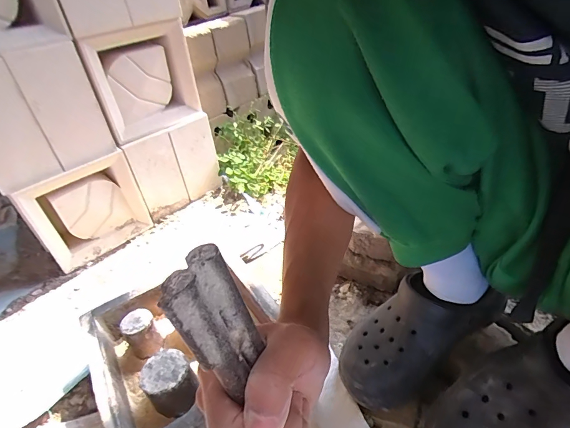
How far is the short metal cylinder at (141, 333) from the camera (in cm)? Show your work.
Opposite edges: (130, 311), (152, 355)
True size ~ 7.1 cm
Apparent size = sqrt((152 - 130)**2 + (355 - 311)**2) = 49 px
Focal length ~ 350 px
Distance from the camera = focal length * true size / apparent size = 350 * 7.1 / 49 = 50.7 cm
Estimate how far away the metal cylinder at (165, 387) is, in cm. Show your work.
Opposite edges: (148, 358), (187, 412)
True size ~ 8.4 cm
Apparent size = sqrt((187 - 148)**2 + (412 - 358)**2) = 67 px
Distance from the camera = focal length * true size / apparent size = 350 * 8.4 / 67 = 43.9 cm
